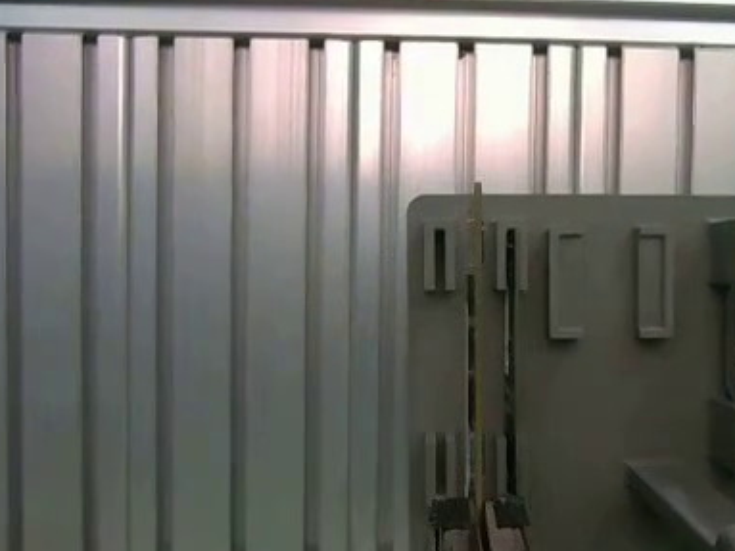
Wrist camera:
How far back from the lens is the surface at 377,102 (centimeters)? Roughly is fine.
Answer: ~41 centimeters
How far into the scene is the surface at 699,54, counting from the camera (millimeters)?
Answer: ~393 millimeters
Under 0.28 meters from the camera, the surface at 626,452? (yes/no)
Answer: no
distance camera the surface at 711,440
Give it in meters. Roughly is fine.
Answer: ~0.38 meters
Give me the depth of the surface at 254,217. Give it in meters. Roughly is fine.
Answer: ~0.41 meters
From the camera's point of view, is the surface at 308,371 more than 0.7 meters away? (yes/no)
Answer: no
